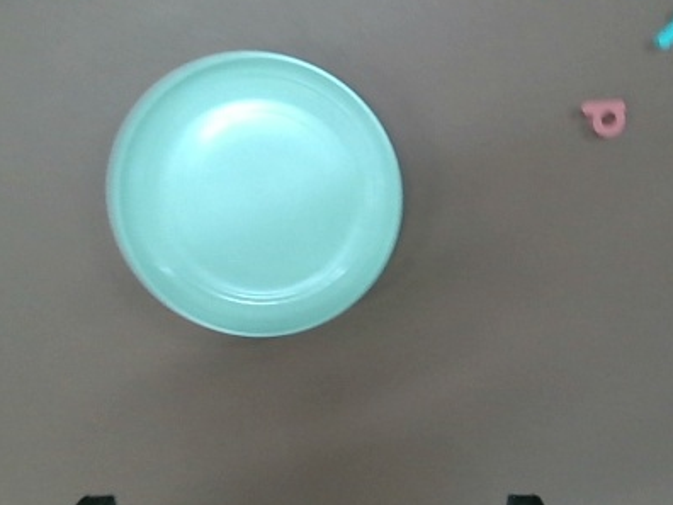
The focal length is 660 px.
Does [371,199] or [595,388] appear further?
[595,388]

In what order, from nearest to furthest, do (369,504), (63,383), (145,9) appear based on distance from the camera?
1. (145,9)
2. (63,383)
3. (369,504)

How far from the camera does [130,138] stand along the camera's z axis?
1.455ft

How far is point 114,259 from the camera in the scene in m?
0.48

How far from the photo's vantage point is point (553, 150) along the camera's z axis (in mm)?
484

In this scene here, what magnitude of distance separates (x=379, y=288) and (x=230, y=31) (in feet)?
0.70

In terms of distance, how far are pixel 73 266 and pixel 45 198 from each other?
0.172 feet

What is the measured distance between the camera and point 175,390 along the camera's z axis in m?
0.51

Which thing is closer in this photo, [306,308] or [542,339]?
[306,308]

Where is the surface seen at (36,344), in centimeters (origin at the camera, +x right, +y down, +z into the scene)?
(-22.4, 6.9, 49.6)

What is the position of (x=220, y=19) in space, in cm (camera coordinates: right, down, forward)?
(-7.9, -15.9, 45.2)

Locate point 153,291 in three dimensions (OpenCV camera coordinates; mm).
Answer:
(-128, 28, 466)

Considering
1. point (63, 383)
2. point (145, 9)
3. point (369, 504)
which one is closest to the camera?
point (145, 9)

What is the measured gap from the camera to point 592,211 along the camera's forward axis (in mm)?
495

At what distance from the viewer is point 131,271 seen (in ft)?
1.60

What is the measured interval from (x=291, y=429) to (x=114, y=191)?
0.23 meters

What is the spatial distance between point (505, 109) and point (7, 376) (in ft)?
1.38

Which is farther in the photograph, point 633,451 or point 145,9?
point 633,451

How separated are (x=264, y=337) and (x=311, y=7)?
9.49 inches

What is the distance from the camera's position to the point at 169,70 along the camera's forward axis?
45.8 centimetres

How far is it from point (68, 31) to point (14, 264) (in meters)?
0.17

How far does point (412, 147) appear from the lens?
0.48 m

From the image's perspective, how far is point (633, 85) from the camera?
476 mm
